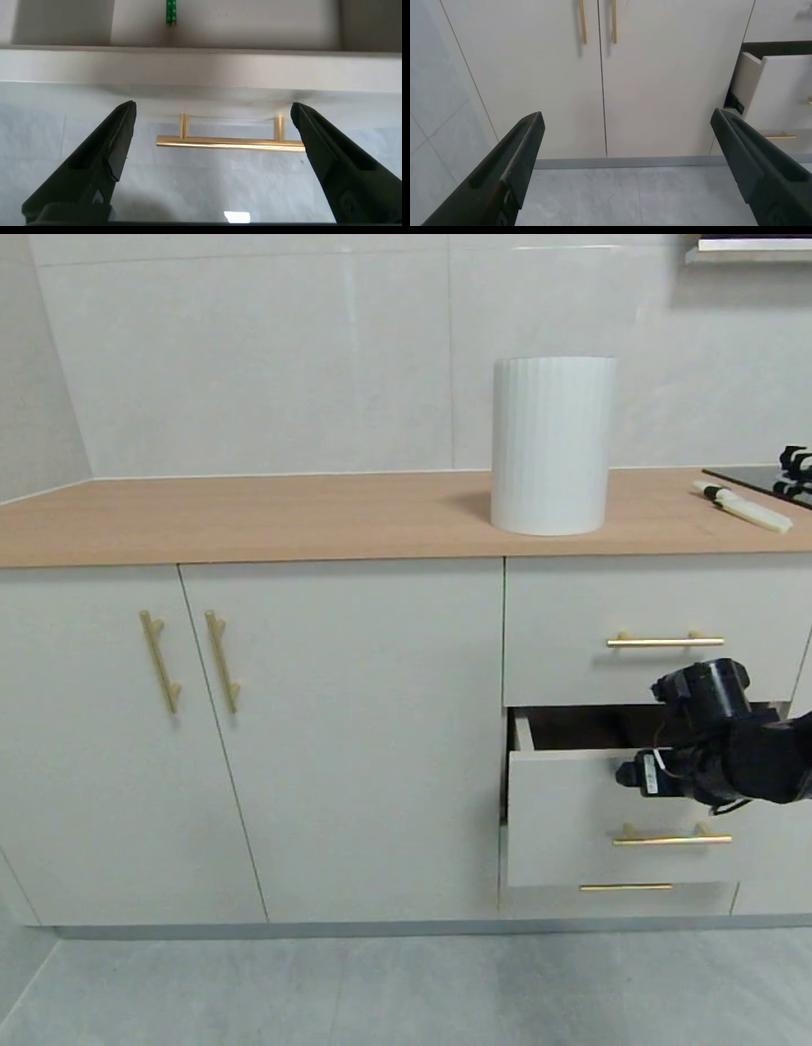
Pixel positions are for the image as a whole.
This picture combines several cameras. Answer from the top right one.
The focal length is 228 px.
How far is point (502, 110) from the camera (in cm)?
77.9
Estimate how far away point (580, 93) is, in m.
0.743
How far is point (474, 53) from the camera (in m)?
0.659
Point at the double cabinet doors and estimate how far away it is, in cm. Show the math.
Location: (598, 77)
Edges: (474, 79), (730, 79)
Apparent size = 730 - 474 = 256 px
Real size ≈ 80.5 cm
Distance from the camera = focal length * real size / apparent size = 228 * 80.5 / 256 = 71.7 cm
